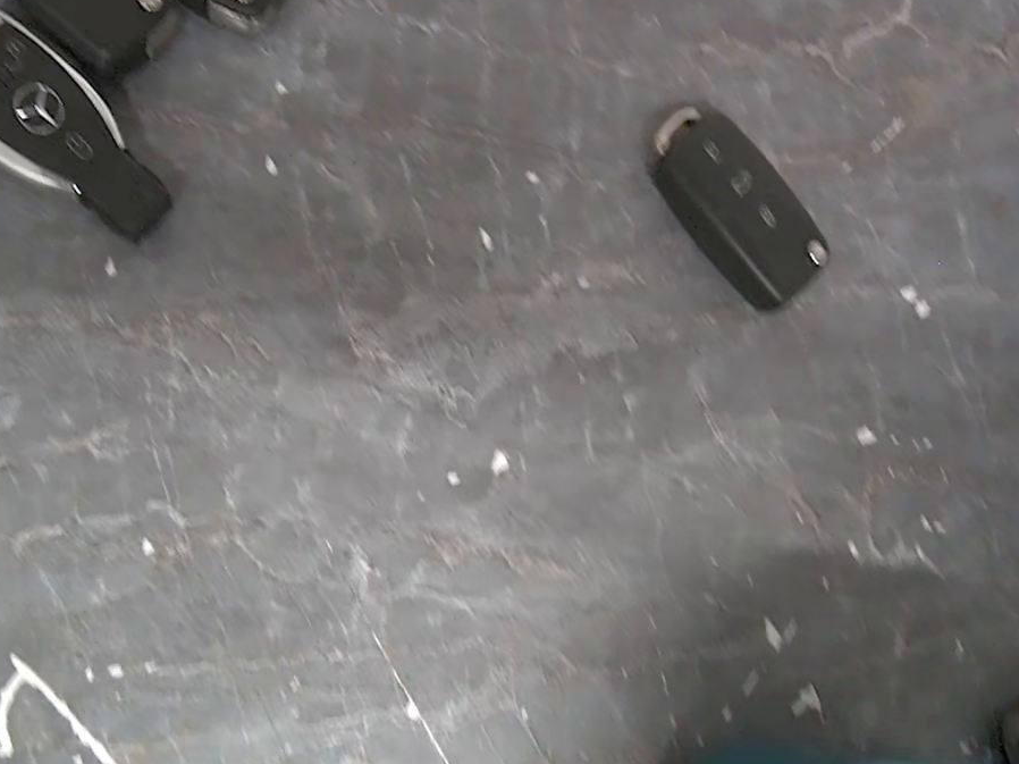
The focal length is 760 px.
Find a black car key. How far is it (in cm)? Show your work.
Position in the image: (739, 211)
Edges: (666, 120), (802, 289)
Size in the image = √((802 − 666)² + (289 − 120)²) = 217 px
Real size ≈ 7.0 cm
Depth = focal length × real size ÷ size in the image = 760 × 7.0 ÷ 217 = 24.5 cm
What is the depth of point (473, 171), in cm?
25.5
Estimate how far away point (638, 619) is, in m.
0.254
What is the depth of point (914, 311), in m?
0.282
